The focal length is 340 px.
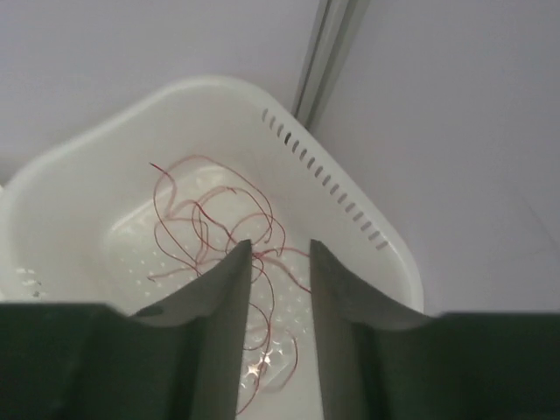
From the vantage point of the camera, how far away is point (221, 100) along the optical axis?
0.396 metres

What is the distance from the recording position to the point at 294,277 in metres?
0.459

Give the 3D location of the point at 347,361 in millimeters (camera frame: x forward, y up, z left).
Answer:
(57, -25, -11)

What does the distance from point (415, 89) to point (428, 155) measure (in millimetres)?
53

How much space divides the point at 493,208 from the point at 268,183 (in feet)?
0.958

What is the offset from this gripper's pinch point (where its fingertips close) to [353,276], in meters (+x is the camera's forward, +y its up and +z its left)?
(-0.046, -0.002, -0.022)

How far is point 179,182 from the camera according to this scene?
47.8 centimetres

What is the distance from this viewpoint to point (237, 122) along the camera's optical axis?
41.8cm

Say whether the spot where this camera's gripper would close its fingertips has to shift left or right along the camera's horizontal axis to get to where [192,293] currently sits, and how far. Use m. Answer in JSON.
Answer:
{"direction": "left", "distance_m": 0.023}

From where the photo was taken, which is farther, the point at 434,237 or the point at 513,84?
the point at 434,237

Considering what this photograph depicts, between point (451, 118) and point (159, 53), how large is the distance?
27.6 centimetres

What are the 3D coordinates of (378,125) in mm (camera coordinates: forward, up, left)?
(332, 82, -91)

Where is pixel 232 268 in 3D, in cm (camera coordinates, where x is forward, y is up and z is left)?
(11.0, -1.9, 1.7)

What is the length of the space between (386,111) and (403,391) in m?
0.308

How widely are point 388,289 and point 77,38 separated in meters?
0.367

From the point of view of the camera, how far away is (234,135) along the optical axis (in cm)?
43.7

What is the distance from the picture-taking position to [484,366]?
31 mm

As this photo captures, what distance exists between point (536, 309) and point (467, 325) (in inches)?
9.32

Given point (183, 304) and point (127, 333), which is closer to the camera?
point (127, 333)

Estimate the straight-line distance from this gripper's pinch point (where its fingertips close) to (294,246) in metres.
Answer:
0.323

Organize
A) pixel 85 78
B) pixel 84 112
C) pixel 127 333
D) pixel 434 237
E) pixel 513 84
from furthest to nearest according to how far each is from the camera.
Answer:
pixel 84 112
pixel 85 78
pixel 434 237
pixel 513 84
pixel 127 333

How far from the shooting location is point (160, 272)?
0.436 m

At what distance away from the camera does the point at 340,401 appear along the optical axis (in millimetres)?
73

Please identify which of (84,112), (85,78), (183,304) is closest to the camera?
(183,304)

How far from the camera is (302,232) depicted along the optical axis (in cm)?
45.8

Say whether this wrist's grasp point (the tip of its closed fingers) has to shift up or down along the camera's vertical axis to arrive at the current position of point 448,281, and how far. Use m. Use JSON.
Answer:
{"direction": "down", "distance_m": 0.042}

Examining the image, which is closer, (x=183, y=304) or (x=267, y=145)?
(x=183, y=304)
